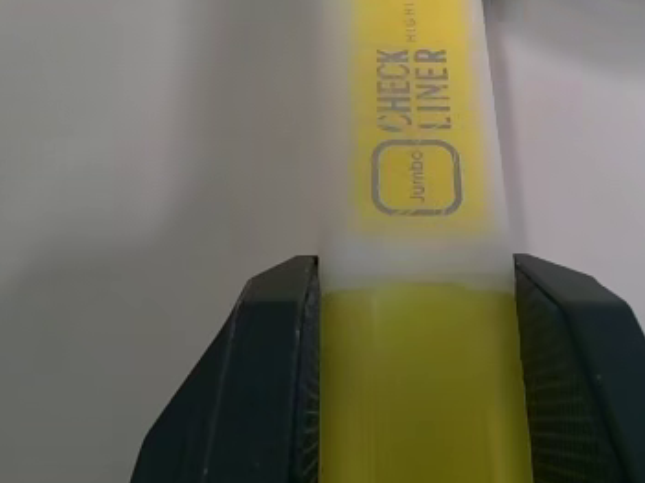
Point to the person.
I don't see the person anywhere in the frame.
Give a pixel on the highlighter, and its distance along the optical axis in mm.
(418, 265), 89 millimeters
